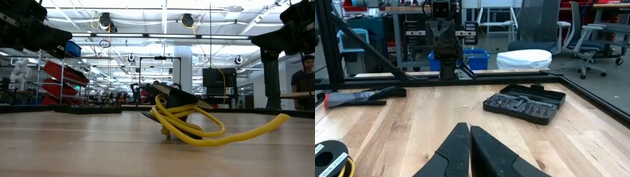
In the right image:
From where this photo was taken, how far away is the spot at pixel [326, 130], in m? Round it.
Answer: Roughly 0.47 m
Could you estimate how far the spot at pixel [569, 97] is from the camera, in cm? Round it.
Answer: Roughly 67 cm
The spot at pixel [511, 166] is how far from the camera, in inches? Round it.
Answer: Roughly 3 in
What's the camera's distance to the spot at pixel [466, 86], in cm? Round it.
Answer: Roughly 75 cm
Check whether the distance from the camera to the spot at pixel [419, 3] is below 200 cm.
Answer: No
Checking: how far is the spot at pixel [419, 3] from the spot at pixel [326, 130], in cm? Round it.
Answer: Roughly 232 cm
